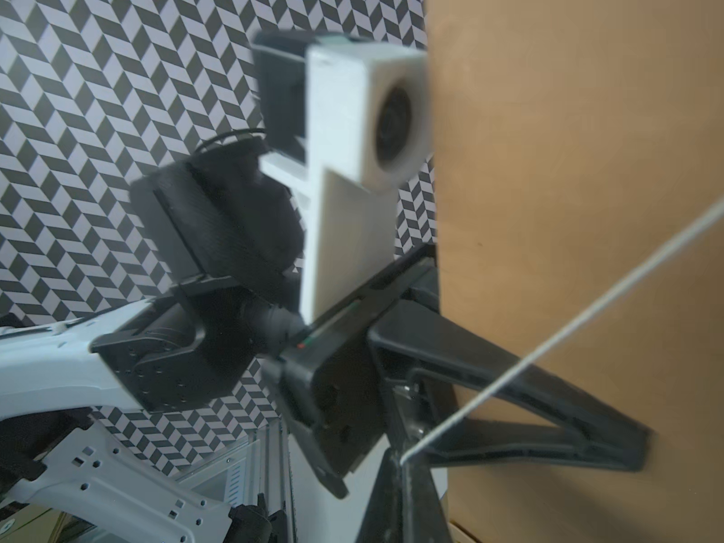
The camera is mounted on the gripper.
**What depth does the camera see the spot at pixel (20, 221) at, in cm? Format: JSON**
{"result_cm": 46.6}

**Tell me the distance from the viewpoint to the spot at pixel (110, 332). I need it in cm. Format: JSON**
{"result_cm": 20.1}

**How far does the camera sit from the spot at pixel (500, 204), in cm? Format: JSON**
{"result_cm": 7.1}

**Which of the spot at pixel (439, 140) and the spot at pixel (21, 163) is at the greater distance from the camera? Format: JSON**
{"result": "spot at pixel (21, 163)"}

